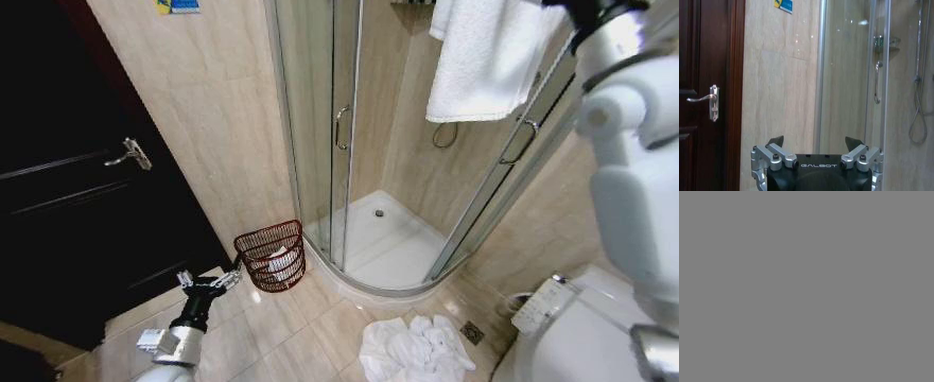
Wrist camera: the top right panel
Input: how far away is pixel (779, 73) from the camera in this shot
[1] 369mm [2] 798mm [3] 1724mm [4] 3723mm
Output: 2
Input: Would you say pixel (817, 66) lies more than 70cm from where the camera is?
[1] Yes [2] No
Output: 1
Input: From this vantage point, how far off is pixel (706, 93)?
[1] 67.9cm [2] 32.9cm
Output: 1
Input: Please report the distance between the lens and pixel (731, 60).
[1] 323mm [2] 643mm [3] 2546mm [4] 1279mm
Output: 2
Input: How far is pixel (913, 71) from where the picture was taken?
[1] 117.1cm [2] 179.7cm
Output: 1
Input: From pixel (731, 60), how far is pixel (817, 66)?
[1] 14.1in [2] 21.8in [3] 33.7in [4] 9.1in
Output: 2
